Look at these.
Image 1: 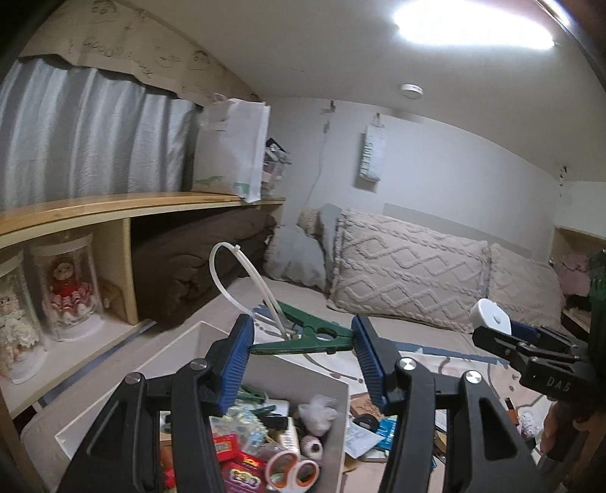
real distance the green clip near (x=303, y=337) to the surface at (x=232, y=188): 77.6 cm
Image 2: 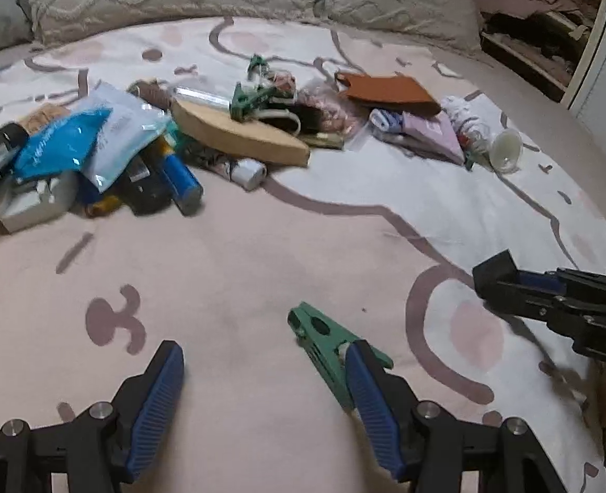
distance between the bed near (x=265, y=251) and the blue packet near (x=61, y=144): 14.6 cm
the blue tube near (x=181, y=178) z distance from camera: 17.4 cm
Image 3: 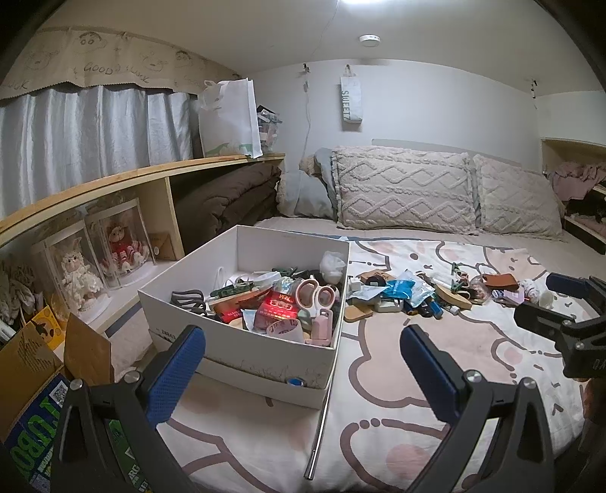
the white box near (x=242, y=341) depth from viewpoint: 22.6 cm
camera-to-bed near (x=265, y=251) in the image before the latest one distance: 16.5 cm
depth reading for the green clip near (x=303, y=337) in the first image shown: 10.7 cm
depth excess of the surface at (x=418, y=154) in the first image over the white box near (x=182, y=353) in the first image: 77.0 cm
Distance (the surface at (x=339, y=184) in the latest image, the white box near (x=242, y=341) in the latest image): 87.4 cm
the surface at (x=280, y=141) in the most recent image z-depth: 137.8 cm
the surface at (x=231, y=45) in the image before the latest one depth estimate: 34.2 cm
